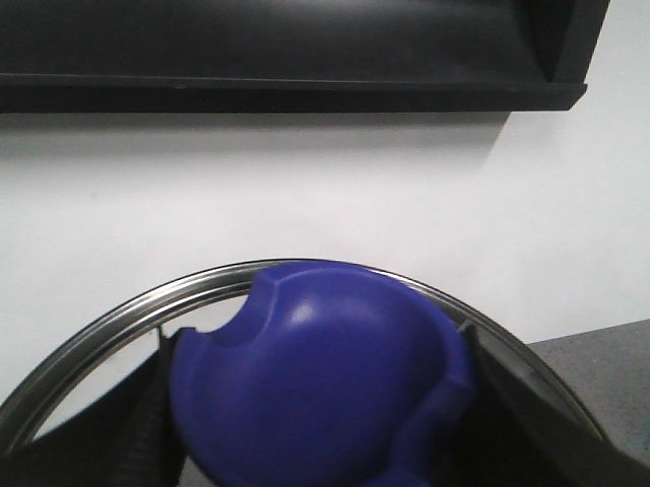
<question>How much distance separates the camera from the spot at (x=595, y=150), in mm? No need to be exact. Return JSON.</question>
<answer>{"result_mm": 516}</answer>
<question>What's the distance from my viewpoint to the spot at (x=383, y=63), in mm? No need to be exact. Return JSON.</question>
<answer>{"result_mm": 359}</answer>
<question>What is the true 3D distance from the spot at (x=595, y=150) to the spot at (x=450, y=75), in mm? No need to be exact. Return JSON.</question>
<answer>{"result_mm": 232}</answer>
<question>Measure the spot at (x=383, y=63) to the spot at (x=619, y=197), straight line. (in mm) No need to be exact. Return JSON.</question>
<answer>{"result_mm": 355}</answer>
